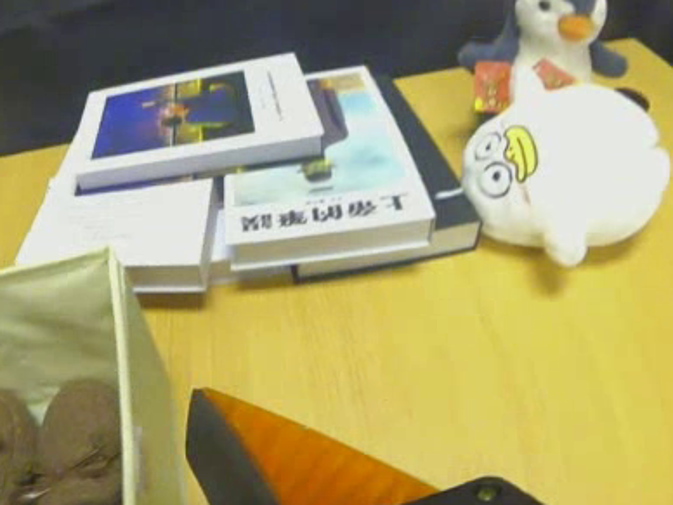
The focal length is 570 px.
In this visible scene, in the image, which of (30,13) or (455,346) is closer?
(455,346)

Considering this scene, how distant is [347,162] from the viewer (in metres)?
0.501

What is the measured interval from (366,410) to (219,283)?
7.32 inches

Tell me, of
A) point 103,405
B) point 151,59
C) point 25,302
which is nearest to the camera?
point 25,302

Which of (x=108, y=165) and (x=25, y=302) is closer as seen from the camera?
(x=25, y=302)

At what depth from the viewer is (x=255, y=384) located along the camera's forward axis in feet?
1.397

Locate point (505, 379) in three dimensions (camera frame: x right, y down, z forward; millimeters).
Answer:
(140, 107, 416)

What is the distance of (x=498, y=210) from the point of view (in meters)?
0.476

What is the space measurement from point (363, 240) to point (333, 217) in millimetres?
31

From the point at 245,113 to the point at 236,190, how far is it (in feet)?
0.327

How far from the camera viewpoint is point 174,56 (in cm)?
70.9

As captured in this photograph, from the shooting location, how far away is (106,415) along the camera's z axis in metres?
0.363

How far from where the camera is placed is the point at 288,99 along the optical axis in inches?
21.03

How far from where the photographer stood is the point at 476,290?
47.5 centimetres

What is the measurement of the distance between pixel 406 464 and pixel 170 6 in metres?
0.649

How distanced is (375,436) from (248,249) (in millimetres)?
191

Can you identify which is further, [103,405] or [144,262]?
[144,262]

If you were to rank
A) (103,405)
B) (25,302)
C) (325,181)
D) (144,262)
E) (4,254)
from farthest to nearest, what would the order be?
(4,254) > (325,181) > (144,262) > (103,405) > (25,302)

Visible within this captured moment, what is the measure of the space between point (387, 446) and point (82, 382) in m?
0.231

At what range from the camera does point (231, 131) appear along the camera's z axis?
0.504 m

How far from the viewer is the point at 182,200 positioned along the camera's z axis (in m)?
0.472

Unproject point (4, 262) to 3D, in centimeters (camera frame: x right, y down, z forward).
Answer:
(-35.3, 1.9, 53.7)

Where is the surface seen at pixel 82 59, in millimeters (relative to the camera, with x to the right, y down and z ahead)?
(-330, -304, 675)
